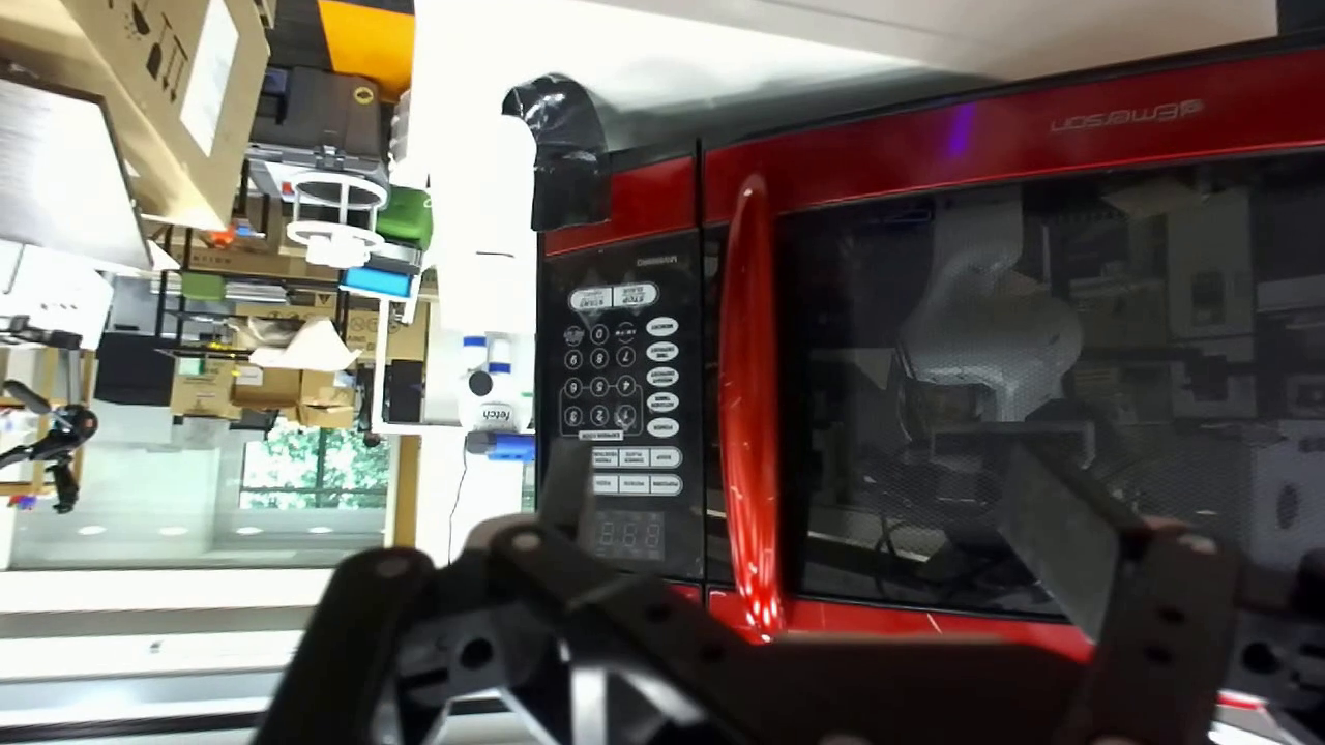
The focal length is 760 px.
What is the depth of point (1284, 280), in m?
0.286
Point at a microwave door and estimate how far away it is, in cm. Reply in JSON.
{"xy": [994, 361], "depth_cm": 33.2}
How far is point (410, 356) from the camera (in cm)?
418.7
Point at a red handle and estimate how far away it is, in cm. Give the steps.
Pixel: (749, 414)
Endpoints: (744, 181), (754, 628)
Apparent span = √((754 - 744)² + (628 - 181)²) = 447 px
Physical span ≈ 20.8 cm
Depth = focal length · physical span / apparent span = 760 · 20.8 / 447 = 35.4 cm
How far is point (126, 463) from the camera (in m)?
4.643
